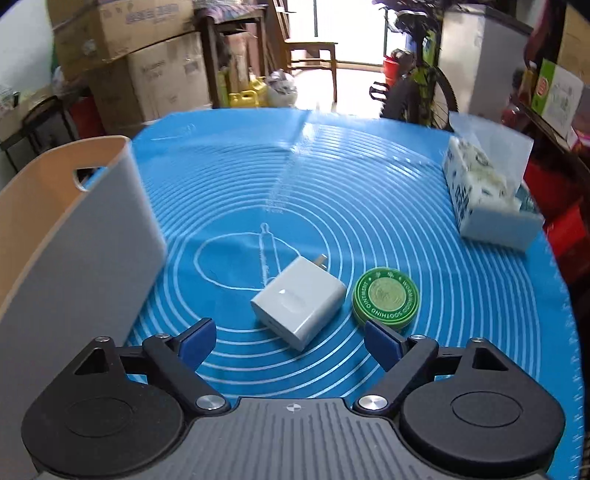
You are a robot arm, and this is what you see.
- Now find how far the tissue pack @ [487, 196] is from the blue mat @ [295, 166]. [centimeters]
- 21.6 centimeters.
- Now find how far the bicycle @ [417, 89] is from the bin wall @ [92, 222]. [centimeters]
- 70.4 centimeters.
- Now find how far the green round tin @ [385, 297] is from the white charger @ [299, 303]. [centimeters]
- 6.1 centimeters.
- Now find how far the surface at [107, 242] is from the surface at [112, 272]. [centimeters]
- 2.2 centimeters.
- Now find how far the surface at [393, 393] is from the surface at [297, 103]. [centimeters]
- 188.4 centimeters.
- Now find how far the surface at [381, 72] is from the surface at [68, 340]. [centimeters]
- 306.0 centimeters.
